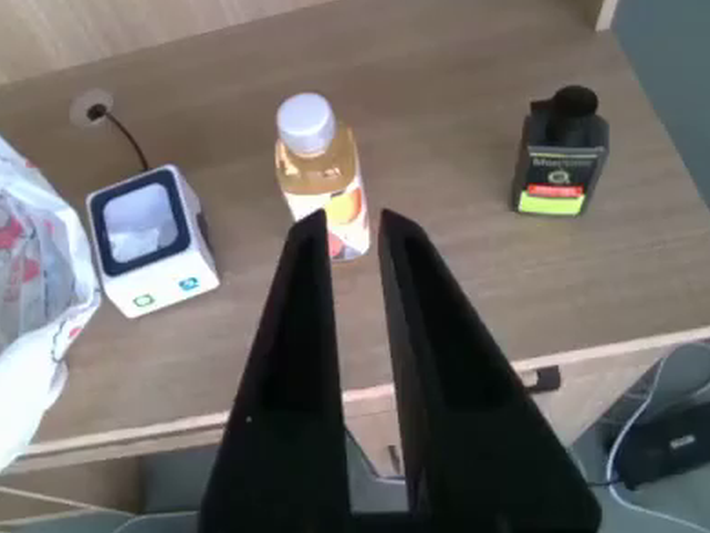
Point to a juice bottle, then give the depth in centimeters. (318, 165), 44.8 centimetres
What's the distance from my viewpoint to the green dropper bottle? I'd need a view that shows the green dropper bottle, and this one doesn't.
